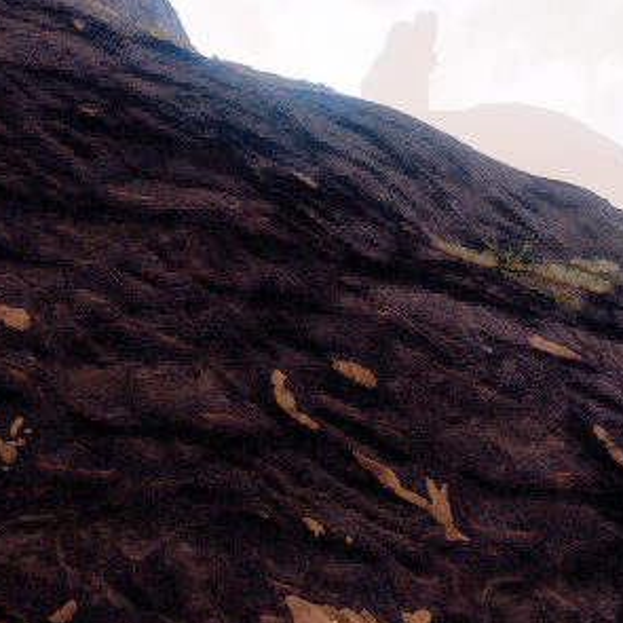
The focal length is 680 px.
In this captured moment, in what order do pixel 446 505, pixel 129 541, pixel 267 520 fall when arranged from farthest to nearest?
pixel 446 505, pixel 267 520, pixel 129 541

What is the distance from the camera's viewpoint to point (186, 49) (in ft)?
41.2

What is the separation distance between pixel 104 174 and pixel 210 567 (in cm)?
483

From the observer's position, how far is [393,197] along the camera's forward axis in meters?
10.9

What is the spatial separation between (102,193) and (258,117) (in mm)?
4090

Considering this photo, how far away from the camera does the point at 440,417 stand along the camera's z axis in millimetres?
6146

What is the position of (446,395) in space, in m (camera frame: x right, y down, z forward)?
(1.13, 0.73, 6.42)

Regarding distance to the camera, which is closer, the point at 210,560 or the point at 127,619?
the point at 127,619

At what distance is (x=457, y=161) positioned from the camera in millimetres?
13965

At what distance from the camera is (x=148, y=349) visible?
5487mm

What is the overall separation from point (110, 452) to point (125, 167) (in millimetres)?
4185

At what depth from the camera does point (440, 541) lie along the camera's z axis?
4856 mm

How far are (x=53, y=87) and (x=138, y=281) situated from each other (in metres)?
3.95

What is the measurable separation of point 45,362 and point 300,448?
204 cm

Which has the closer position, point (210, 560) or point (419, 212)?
point (210, 560)

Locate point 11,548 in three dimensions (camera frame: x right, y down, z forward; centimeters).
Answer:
(-166, 131, 357)

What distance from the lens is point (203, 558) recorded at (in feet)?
13.1

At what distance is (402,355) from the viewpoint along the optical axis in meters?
6.66

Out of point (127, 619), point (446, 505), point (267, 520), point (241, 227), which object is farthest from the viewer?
point (241, 227)

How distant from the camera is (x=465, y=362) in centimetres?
694

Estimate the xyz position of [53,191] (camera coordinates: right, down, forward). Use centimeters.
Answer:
(-274, -129, 676)

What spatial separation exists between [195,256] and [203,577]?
11.8ft

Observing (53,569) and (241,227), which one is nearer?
(53,569)
